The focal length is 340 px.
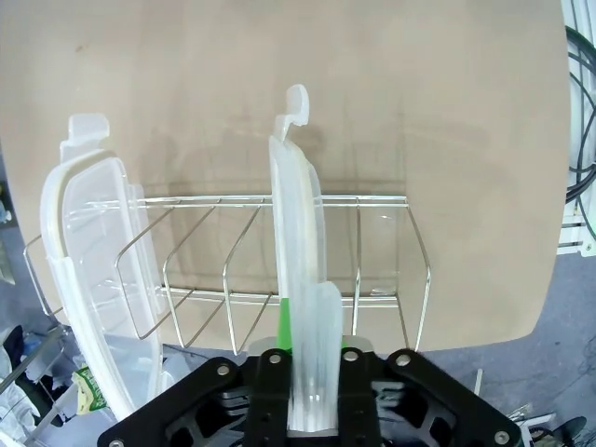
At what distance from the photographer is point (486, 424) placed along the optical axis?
6.9cm

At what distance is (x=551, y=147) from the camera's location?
213 mm

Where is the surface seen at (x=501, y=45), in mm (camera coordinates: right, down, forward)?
(151, -134, 193)

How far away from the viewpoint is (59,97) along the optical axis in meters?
0.255

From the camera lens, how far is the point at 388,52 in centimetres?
21.1

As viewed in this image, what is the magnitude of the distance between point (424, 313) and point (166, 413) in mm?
234

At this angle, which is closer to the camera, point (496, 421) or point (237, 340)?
point (496, 421)

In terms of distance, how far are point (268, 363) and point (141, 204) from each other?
0.231 m

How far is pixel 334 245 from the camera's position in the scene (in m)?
0.271

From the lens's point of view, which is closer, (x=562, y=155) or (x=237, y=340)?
(x=562, y=155)

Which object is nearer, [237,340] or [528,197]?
[528,197]

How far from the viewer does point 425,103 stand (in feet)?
0.724

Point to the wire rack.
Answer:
(372, 200)

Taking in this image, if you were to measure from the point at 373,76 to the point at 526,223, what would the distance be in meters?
0.175

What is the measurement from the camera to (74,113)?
0.259 metres

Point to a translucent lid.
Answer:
[295, 233]

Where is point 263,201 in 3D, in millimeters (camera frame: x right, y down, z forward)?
(-28, -19, 264)

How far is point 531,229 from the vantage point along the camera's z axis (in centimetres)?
24.1

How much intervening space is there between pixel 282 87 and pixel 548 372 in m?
1.936
